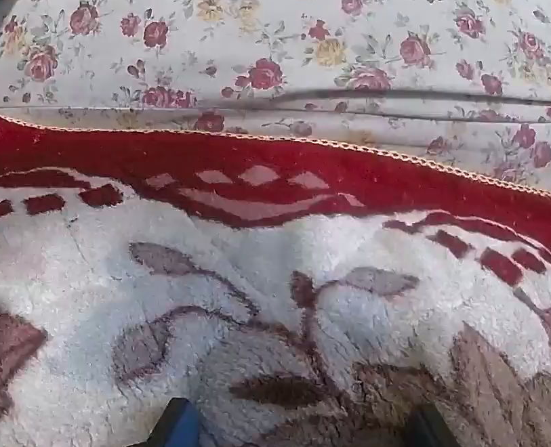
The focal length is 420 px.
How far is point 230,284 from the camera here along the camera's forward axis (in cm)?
15.8

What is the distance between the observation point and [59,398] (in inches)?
4.21

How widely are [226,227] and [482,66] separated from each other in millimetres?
255

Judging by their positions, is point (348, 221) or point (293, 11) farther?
point (293, 11)

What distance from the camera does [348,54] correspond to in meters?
0.296

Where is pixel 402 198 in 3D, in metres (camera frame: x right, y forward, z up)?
(0.077, 0.249, 0.017)

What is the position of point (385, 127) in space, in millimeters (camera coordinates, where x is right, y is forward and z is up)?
(84, 314, 77)

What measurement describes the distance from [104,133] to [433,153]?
0.845 ft

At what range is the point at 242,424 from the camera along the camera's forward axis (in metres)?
0.108

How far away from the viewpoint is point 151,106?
12.11 inches

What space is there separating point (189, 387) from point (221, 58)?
25.0 cm

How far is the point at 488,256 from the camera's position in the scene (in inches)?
8.02

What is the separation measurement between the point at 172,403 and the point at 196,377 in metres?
0.017

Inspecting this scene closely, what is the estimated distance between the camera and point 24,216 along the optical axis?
18.3cm

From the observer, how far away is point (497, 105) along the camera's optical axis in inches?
11.87

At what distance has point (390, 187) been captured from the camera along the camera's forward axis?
0.259 m

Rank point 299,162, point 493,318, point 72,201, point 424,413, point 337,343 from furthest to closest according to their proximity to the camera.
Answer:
point 299,162 → point 72,201 → point 493,318 → point 337,343 → point 424,413

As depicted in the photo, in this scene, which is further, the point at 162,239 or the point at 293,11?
the point at 293,11

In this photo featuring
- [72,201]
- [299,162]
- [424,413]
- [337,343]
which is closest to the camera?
[424,413]

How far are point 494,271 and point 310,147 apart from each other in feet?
0.511

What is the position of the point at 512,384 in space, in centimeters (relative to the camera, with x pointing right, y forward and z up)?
(8.9, 12.9, -5.6)

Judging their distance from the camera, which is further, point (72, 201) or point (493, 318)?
point (72, 201)

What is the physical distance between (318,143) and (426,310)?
7.52 inches
